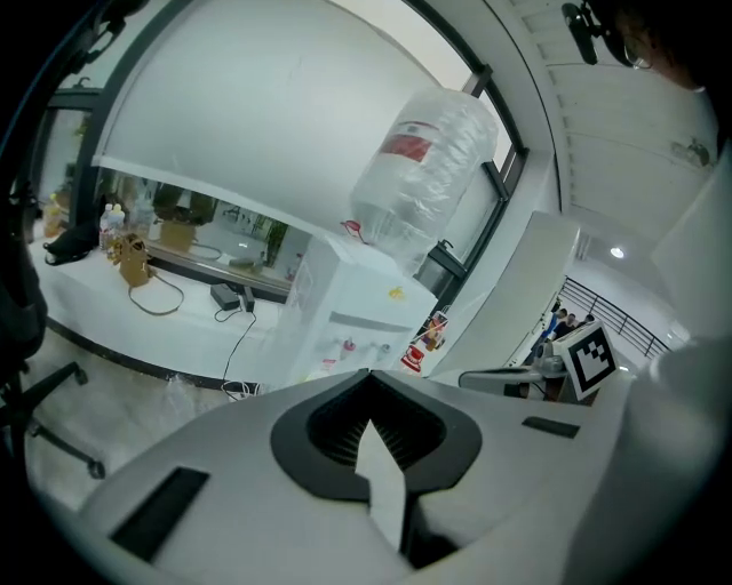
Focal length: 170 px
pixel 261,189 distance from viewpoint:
636 mm.
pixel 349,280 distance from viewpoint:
293 mm.
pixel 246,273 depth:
840 mm.
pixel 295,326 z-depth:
394 mm.
